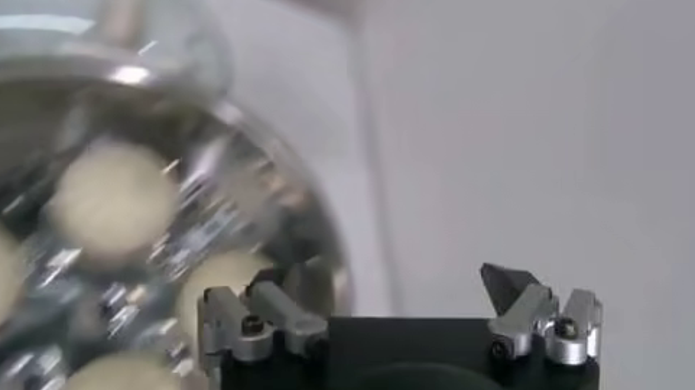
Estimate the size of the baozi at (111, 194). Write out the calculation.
Actual span ≈ 7.5 cm
Edge pixels: (76, 159), (155, 238)
Span in pixels = √((155 - 76)² + (238 - 159)²) = 112 px
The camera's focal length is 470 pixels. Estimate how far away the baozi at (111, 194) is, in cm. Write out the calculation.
Distance from the camera = focal length · actual span / span in pixels = 470 · 7.5 / 112 = 31.5 cm
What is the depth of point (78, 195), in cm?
30.9
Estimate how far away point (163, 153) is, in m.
0.388
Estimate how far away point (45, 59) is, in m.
0.298
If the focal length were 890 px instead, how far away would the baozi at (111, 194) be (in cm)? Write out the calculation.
Distance from the camera = focal length · actual span / span in pixels = 890 · 7.5 / 112 = 59.6 cm
